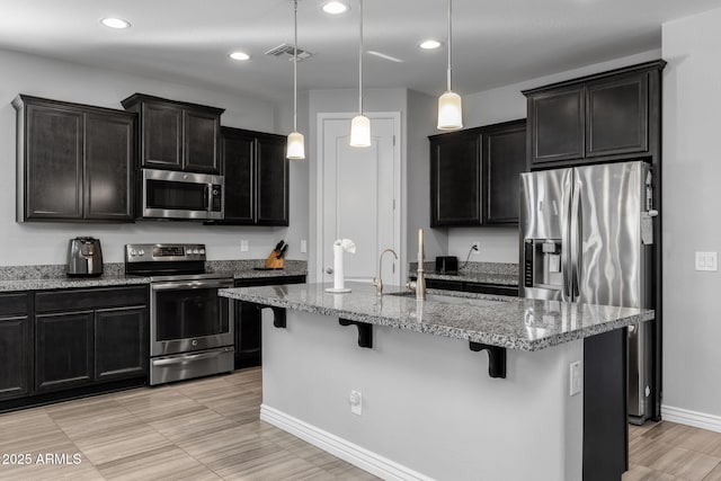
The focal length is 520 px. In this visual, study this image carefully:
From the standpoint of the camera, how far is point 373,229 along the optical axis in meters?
5.04

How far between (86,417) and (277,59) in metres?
3.01

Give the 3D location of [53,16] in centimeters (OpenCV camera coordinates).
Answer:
(-199, -145, 338)

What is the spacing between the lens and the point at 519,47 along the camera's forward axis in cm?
401

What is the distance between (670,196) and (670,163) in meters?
0.22

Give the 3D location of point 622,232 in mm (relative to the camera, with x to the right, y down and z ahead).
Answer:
(1697, -51, 3373)

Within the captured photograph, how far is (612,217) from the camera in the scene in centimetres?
342

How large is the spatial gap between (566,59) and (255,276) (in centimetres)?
326

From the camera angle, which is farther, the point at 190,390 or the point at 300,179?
the point at 300,179

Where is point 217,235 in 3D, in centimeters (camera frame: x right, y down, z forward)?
(-143, -5, 521)

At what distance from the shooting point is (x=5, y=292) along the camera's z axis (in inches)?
139

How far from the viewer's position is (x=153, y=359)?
4.18 meters

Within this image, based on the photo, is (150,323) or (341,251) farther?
(150,323)

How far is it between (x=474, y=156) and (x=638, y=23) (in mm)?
1728

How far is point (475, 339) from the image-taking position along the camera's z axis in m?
1.82

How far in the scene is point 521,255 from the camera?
13.0ft

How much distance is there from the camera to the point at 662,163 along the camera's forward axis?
349cm

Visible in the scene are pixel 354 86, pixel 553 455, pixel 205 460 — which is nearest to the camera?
pixel 553 455

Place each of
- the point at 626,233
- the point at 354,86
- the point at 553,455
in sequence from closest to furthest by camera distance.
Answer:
the point at 553,455
the point at 626,233
the point at 354,86

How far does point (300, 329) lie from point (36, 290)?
1.98 metres

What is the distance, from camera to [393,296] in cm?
289

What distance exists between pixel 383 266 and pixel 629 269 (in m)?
2.28

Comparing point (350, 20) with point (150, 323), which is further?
point (150, 323)
